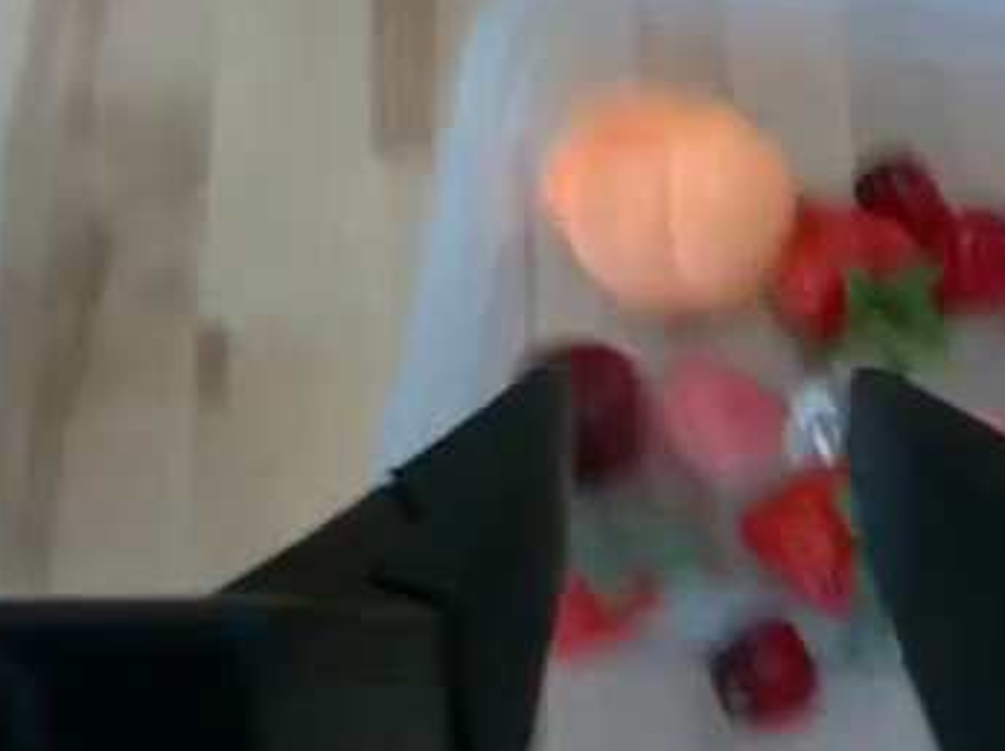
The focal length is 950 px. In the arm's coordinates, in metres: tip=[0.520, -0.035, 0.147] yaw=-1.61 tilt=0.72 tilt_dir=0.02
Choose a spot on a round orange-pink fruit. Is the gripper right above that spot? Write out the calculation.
Round orange-pink fruit: pixel (665, 196)
Spot straight below the gripper: (702, 512)
Error right in the picture ≈ -0.007 m
Error up in the picture ≈ 0.066 m
Picture right, in the arm's axes = (cos(yaw), sin(yaw)) = (cos(-1.61), sin(-1.61)) = (-0.039, -0.999)
Picture up, in the arm's axes = (-sin(yaw), cos(yaw)) = (0.999, -0.039)
Move = error right × picture right + error up × picture up = -0.007 × (-0.039, -0.999) + 0.066 × (0.999, -0.039) = (0.066, 0.004) m
Goal = tip + move = (0.520, -0.035) + (0.066, 0.004) = (0.586, -0.031) m
Distance to move = √(0.066² + 0.004²) = 0.066 m
Lined up (within 0.02 m)? 0.066 ≥ 0.02, so no
